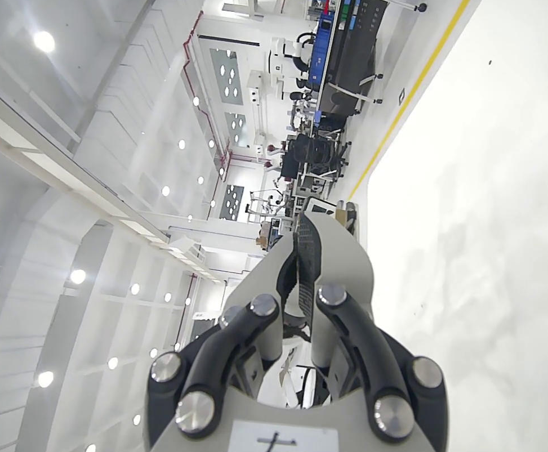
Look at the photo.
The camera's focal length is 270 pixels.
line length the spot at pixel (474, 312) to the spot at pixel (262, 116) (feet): 23.1
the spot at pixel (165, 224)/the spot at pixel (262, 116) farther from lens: spot at pixel (262, 116)
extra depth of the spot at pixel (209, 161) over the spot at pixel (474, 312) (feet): 22.3
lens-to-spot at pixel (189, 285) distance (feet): 22.4
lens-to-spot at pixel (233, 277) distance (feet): 22.8
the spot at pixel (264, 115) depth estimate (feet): 21.8
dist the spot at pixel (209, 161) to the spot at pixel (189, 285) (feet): 10.5
